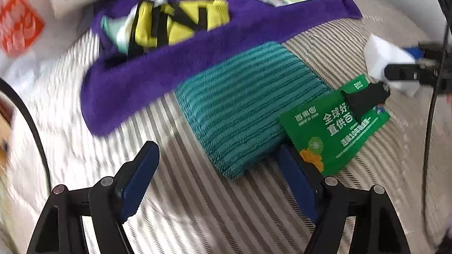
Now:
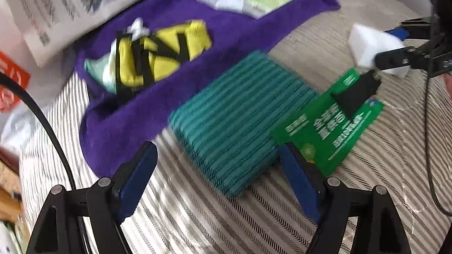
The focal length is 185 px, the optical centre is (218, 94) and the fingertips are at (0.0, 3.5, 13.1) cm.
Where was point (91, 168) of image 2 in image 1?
[85, 120]
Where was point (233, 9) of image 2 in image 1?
out of view
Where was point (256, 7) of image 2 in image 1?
out of view
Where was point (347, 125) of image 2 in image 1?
[355, 126]
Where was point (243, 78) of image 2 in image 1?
[258, 60]
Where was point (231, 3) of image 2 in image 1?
out of view
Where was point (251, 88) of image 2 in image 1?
[264, 71]
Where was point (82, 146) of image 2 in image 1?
[81, 97]
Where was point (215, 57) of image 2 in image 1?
[231, 31]
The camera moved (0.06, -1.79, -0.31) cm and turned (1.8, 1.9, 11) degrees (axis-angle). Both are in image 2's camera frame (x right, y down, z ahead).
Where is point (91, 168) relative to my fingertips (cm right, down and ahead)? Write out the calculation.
Match in image 1: (85, 120)
Lens distortion: too large to triangulate
Estimated depth ~ 13.4 cm
Right of the camera ~ -12.0 cm
Down from the camera ~ 7.0 cm
From the fingertips = (right, down, depth) - fingertips = (-12.0, 7.0, 13.4) - (0.0, 3.5, 13.1) = (-12.0, 3.5, 0.3) cm
Would the fingertips close on that exact spot? no
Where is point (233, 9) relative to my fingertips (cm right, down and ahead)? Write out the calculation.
Match in image 1: out of view, so can't triangulate
Estimated depth ~ 25.0 cm
Right of the camera ~ 2.2 cm
Down from the camera ~ -12.6 cm
From the fingertips = (right, down, depth) - fingertips = (2.2, -12.6, 25.0) - (0.0, 3.5, 13.1) = (2.2, -16.1, 11.9) cm
Would the fingertips close on that exact spot? no
